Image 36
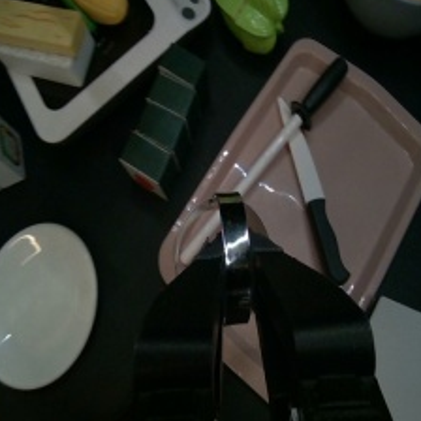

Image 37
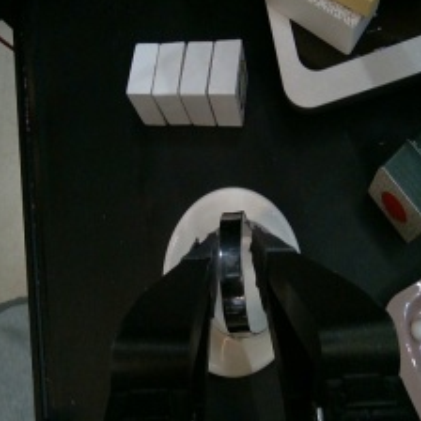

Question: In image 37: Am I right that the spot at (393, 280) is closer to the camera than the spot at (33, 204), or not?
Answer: Yes.

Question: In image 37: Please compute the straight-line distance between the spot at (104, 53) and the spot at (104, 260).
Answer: About 154 millimeters.

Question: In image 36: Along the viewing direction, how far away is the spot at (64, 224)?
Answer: About 256 millimeters.

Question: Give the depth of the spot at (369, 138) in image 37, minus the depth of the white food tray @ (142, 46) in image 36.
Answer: -43 millimeters.

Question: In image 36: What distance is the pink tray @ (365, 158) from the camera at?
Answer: About 252 millimeters.

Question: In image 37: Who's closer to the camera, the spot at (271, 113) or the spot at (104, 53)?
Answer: The spot at (271, 113).

